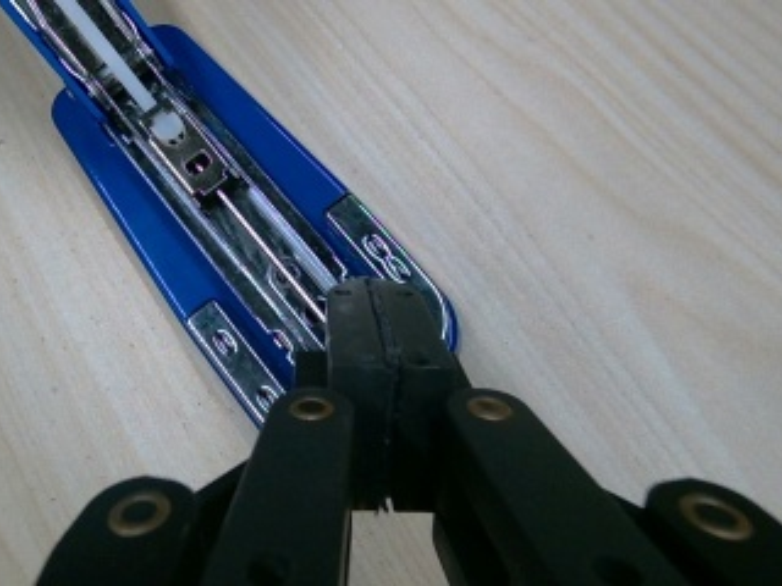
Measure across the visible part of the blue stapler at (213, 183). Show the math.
Physical size ≈ 5.3 cm
Edge pixels: (132, 242), (285, 132)
Apparent size = √((285 − 132)² + (242 − 132)²) = 188 px
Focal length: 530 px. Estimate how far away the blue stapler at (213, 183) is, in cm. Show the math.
Distance = focal length × physical size / apparent size = 530 × 5.3 / 188 = 14.9 cm
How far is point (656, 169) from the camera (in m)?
0.15
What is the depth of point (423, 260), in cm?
14.6
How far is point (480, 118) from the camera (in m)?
0.16
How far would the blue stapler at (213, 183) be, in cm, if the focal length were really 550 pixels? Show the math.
Distance = focal length × physical size / apparent size = 550 × 5.3 / 188 = 15.5 cm
